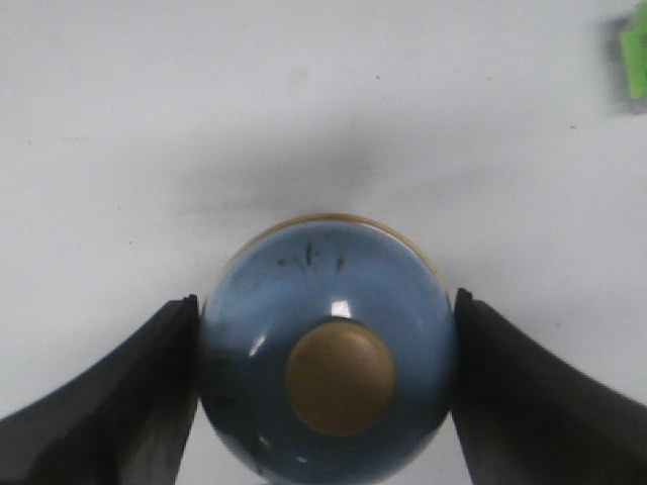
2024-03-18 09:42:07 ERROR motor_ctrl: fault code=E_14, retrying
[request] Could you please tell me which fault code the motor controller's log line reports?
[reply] The log line reports fault code E_14.
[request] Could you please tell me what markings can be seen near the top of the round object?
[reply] There are a few small dark marks near its top edge.
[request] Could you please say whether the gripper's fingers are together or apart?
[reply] Apart, with an object between them
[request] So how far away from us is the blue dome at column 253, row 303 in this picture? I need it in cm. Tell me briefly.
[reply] I'd say 9.6 centimeters.
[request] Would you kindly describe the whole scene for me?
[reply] A shiny, round blue object with a tan circle on it sits between two black gripper fingers. The surface behind it is pale and has a few small specks. Part of something bright green shows at the upper right edge.
